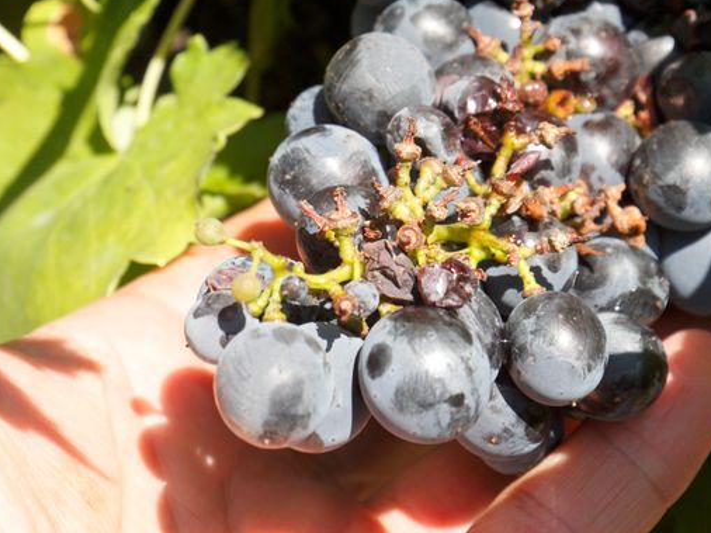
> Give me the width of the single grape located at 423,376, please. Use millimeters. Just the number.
15
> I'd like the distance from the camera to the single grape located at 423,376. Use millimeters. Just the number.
213
